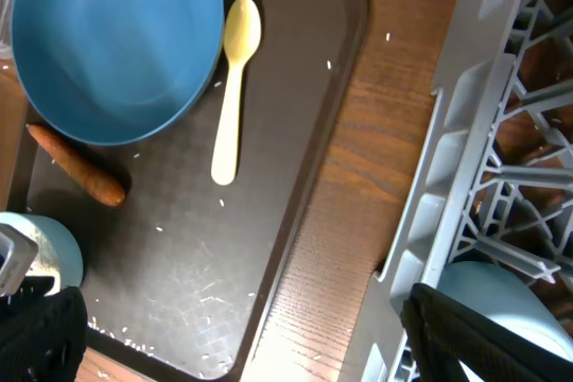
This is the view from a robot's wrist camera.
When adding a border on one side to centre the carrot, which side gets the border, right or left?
left

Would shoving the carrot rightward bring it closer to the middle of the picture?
yes

